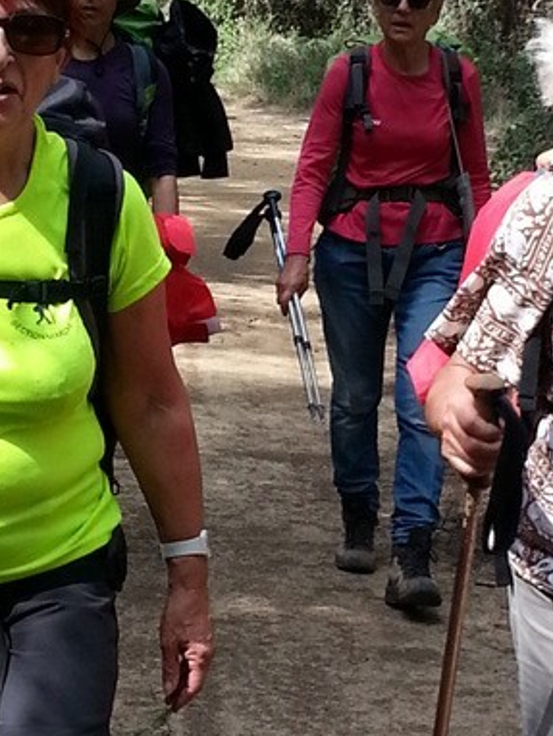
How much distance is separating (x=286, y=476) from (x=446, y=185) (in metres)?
2.20

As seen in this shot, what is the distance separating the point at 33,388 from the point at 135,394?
1.01 feet

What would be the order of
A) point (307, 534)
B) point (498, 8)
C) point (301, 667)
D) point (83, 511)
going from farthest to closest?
point (498, 8) → point (307, 534) → point (301, 667) → point (83, 511)

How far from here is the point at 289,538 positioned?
787 centimetres

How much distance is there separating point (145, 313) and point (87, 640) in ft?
1.67

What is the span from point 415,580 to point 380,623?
0.19 metres

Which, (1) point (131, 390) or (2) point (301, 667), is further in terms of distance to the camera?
(2) point (301, 667)

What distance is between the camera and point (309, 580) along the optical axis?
287 inches

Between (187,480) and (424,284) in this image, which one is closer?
(187,480)

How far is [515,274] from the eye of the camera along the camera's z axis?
3307 millimetres

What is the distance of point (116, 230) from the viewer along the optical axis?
3163 mm

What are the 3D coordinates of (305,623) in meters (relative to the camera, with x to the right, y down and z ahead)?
(0.09, 0.83, 6.79)

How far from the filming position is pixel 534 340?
3316mm

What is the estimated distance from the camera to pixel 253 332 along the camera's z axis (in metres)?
12.3

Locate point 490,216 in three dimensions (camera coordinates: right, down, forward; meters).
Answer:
(0.36, -0.25, 3.49)

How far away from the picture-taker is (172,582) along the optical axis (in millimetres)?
3397

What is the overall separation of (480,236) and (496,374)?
27cm

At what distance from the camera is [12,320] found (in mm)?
2998

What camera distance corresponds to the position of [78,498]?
10.2 ft

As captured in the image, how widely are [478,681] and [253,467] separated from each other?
2.83 meters

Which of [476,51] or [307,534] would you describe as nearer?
[307,534]

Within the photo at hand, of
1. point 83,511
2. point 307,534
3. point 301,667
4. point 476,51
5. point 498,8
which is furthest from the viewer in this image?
point 498,8

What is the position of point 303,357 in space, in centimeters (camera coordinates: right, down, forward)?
(12, -5, 912)
